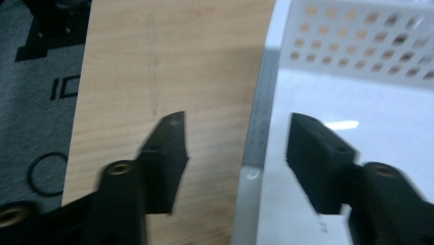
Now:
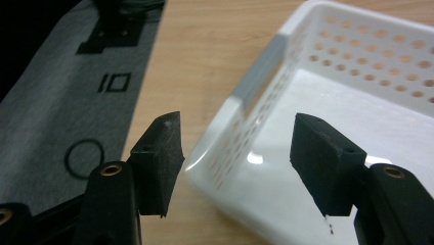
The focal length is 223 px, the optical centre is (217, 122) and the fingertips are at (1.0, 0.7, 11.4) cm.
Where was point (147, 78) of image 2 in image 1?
[83, 77]
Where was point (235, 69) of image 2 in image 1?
[182, 53]
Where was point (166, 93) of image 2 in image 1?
[107, 91]
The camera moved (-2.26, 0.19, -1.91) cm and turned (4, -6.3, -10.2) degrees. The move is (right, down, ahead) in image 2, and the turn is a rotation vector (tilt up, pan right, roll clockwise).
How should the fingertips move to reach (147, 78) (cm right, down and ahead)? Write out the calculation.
Same point in image 1: (83, 77)
Lens distortion: small, but there's too little parallax to triangulate reliably
Depth ≈ 28.2 cm
Right of the camera = (x - centre x) · depth / focal length = (147 - 217) · 28.2 / 223 = -8.9 cm
Down from the camera = (y - centre y) · depth / focal length = (78 - 122) · 28.2 / 223 = -5.6 cm
Offset = (right, down, depth) - fingertips = (-8.9, -5.6, 28.2) - (1.0, 0.7, 11.4) = (-9.9, -6.3, 16.8) cm
Between the fingers? no
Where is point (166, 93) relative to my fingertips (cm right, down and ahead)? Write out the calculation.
Same point in image 1: (107, 91)
Lens distortion: small
Without the rotation = (107, 91) rotated by (-4, 6.3, 10.2) degrees = (142, 92)
Shift in x = 142 - 166 = -24 px
Pixels from centre = 142 - 217 = -75 px
Depth = (focal length · move right - pixels from centre · move ahead) / shift = (223 · (-2.26) - (-75) · (-1.91)) / (-24) = (-503.98 - 143.25) / (-24) = -647.23 / (-24) = 27.0 cm
Right of the camera = (x - centre x) · depth / focal length = (166 - 217) · 27.0 / 223 = -6.2 cm
Down from the camera = (y - centre y) · depth / focal length = (93 - 122) · 27.0 / 223 = -3.5 cm
Offset = (right, down, depth) - fingertips = (-6.2, -3.5, 27.0) - (1.0, 0.7, 11.4) = (-7.2, -4.2, 15.6) cm
Between the fingers? no
